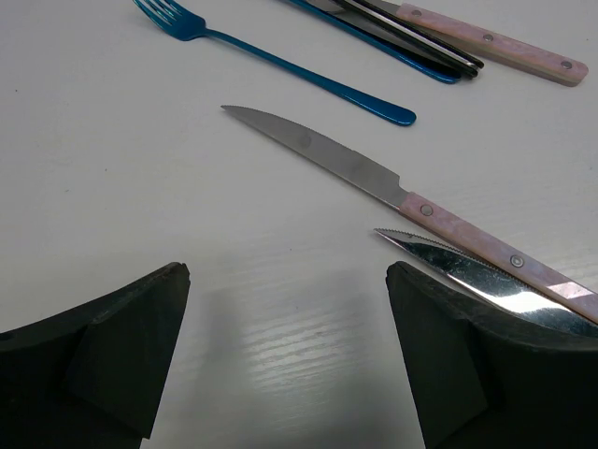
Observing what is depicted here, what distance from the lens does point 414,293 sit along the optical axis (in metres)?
0.120

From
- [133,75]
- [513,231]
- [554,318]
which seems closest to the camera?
[554,318]

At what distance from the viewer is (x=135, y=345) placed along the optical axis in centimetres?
10.4

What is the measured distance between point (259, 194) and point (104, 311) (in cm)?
11.3

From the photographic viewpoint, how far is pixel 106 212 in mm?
198

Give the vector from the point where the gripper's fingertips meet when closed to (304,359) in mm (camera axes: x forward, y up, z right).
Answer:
(12, -41, 7)

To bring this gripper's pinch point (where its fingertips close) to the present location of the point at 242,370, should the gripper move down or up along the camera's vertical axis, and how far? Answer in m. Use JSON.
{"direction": "down", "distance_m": 0.046}

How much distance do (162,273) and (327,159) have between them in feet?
0.354

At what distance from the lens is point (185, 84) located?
0.230 metres

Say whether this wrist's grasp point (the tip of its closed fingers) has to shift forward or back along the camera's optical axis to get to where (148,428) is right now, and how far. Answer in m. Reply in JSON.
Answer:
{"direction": "back", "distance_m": 0.037}

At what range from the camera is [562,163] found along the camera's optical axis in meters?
0.190

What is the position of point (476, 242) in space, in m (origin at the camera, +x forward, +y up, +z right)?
(0.172, -0.006, 0.083)

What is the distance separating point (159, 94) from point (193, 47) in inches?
1.69

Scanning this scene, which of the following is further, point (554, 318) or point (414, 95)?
point (414, 95)

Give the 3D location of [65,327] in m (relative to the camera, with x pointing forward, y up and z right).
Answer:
(0.083, -0.022, -0.054)

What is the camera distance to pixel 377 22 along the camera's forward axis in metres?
0.229

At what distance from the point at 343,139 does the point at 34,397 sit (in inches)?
6.96

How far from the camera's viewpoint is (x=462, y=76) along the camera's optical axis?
0.218 m

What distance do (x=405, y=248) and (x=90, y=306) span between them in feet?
0.438

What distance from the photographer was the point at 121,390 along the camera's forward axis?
0.097m

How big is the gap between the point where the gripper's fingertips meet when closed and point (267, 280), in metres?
0.030

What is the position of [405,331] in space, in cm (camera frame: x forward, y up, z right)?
(13.0, -3.6, 3.7)

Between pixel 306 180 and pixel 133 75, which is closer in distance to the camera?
pixel 306 180

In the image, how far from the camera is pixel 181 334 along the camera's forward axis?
170 millimetres

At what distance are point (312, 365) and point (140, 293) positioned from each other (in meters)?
0.084

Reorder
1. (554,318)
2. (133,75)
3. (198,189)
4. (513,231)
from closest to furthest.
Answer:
(554,318) → (513,231) → (198,189) → (133,75)

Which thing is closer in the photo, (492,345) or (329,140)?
(492,345)
